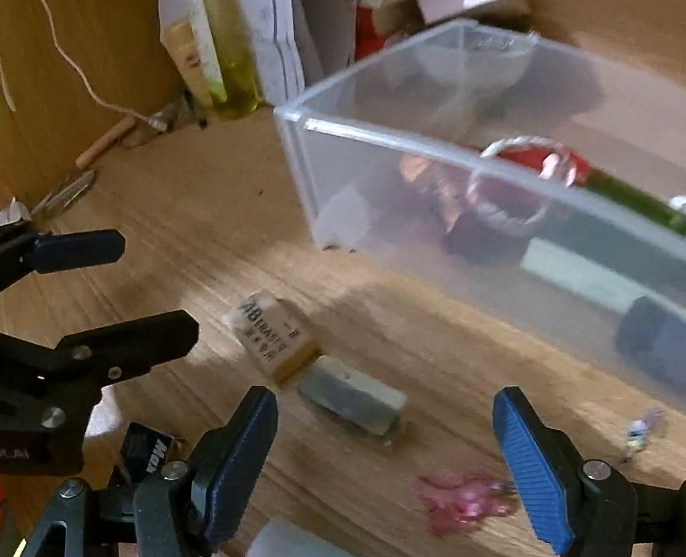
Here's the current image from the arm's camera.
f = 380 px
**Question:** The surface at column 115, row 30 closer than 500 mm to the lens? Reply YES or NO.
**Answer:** YES

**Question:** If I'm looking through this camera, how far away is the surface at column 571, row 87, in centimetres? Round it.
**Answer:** 18 cm

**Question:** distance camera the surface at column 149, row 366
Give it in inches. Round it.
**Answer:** 5 in

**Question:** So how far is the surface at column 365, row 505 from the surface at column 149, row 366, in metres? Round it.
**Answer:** 0.09 m

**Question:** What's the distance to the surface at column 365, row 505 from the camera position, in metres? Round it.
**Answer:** 0.11 m

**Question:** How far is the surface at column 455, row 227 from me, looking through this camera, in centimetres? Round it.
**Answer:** 13 cm

